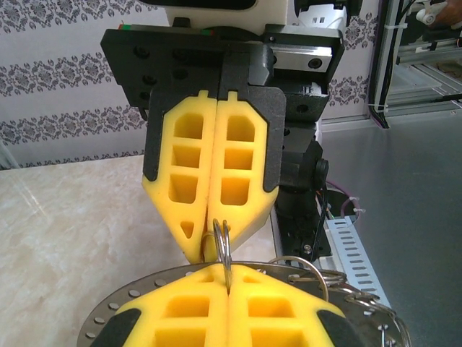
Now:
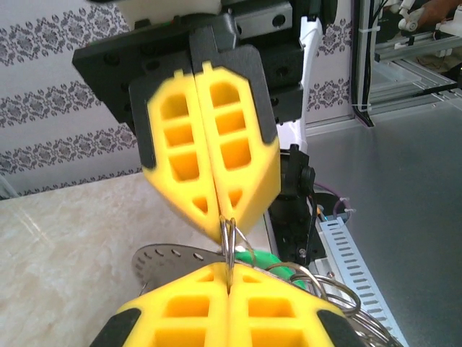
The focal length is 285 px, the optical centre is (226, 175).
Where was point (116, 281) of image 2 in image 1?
[112, 261]
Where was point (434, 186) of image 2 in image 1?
[449, 193]
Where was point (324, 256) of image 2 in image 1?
[329, 254]
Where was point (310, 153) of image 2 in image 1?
[323, 147]
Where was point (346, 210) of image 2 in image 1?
[355, 210]
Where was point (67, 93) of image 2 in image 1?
[77, 66]
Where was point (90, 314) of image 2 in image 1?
[83, 292]
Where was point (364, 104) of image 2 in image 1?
[381, 104]
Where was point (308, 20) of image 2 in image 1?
[335, 8]
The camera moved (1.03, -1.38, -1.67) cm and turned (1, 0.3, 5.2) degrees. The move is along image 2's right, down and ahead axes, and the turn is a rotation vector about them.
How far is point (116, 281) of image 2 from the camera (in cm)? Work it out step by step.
In image 1: (112, 261)
Lens distortion: small
With the camera's turn undone = (112, 261) rotated by (-1, -0.3, -5.2) degrees = (118, 277)
Shift in y = 277 - 281 = -4 px, too small to triangulate
Depth ≈ 47.8 cm
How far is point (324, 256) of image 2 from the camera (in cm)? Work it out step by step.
In image 1: (329, 254)
Lens distortion: small
With the camera's turn undone = (329, 254) rotated by (-1, -0.3, -5.2) degrees = (335, 250)
Shift in x = 335 - 324 = 11 px
Pixels from centre = 335 - 226 = 109 px
Depth = (focal length * move right - pixels from centre * move ahead) / shift = (285 * 1.03 - 109 * (-1.67)) / 11 = (293.55 - (-182.03)) / 11 = 475.58 / 11 = 43.2 cm
